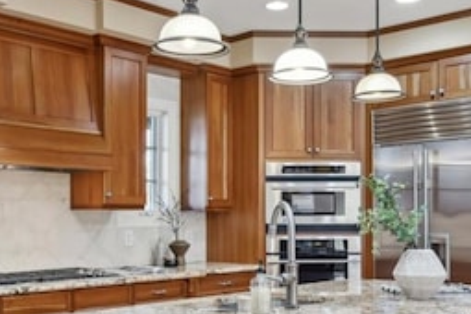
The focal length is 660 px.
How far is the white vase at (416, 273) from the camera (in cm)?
302.3
